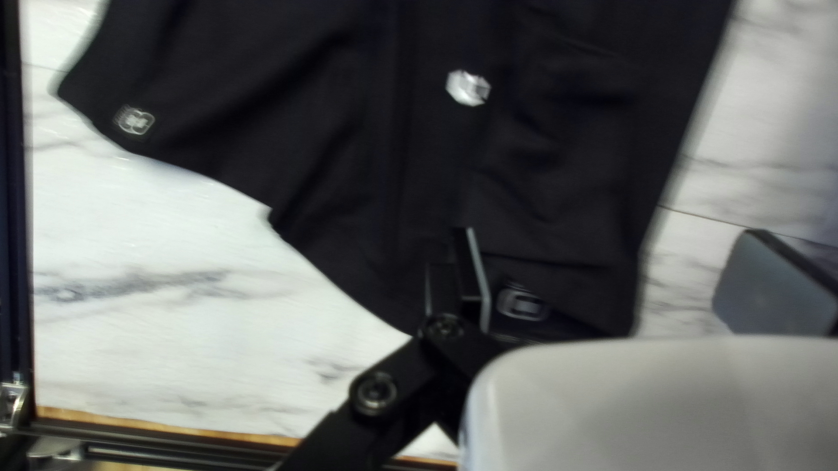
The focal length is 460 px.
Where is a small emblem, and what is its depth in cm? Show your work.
Position in the image: (467, 85)
Endpoints: (447, 82), (488, 95)
Span in the image = sqrt((488 - 447)^2 + (95 - 82)^2) = 43 px
True span: about 3.1 cm
Depth = focal length * true span / span in the image = 460 * 3.1 / 43 = 33.2 cm
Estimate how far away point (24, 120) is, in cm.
30.9
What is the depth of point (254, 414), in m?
0.399
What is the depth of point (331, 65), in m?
0.314
